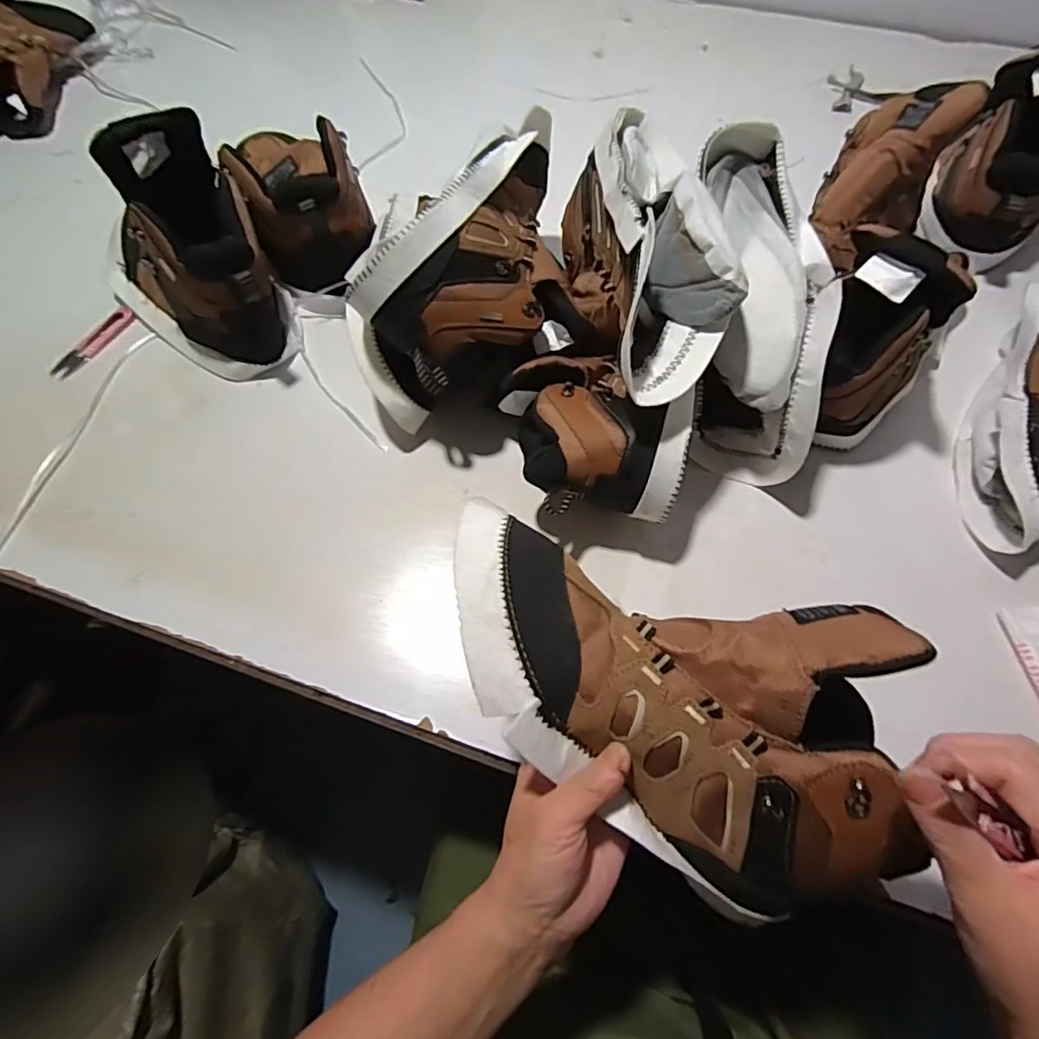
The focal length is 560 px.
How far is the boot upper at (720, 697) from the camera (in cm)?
29.9
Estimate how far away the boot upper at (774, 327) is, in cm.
46.2
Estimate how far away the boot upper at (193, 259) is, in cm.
53.6
